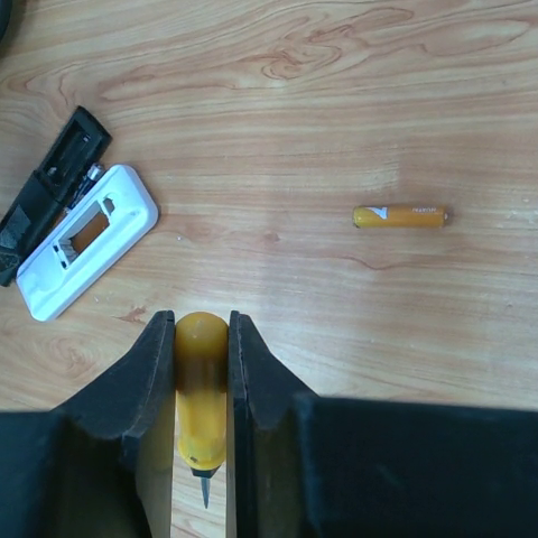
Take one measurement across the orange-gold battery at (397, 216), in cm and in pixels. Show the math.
Actual size ≈ 4.3 cm
Edges: (353, 216), (447, 216)
Size in the image = 447 - 353 = 94 px
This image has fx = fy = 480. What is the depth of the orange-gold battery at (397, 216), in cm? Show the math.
Distance from the camera = focal length × actual size / size in the image = 480 × 4.3 / 94 = 22.0 cm
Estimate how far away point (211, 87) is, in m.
0.298
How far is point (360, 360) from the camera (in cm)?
25.3
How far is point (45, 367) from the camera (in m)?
0.376
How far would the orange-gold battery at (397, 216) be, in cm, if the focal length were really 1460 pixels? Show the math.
Distance from the camera = focal length × actual size / size in the image = 1460 × 4.3 / 94 = 66.8 cm
